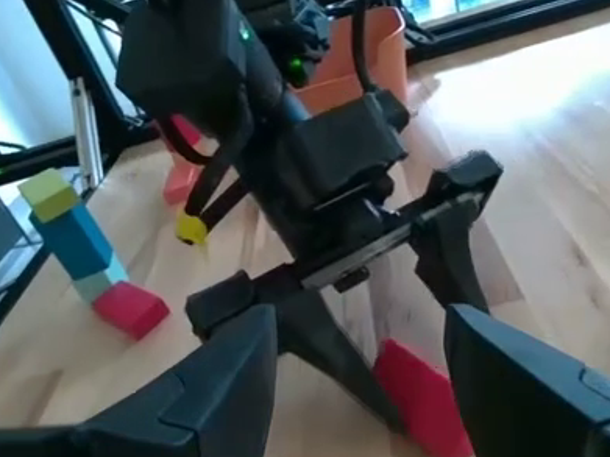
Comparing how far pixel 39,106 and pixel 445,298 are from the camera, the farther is pixel 39,106.
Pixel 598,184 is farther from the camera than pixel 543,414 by 28.1cm.
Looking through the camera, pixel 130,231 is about 50.8cm away.
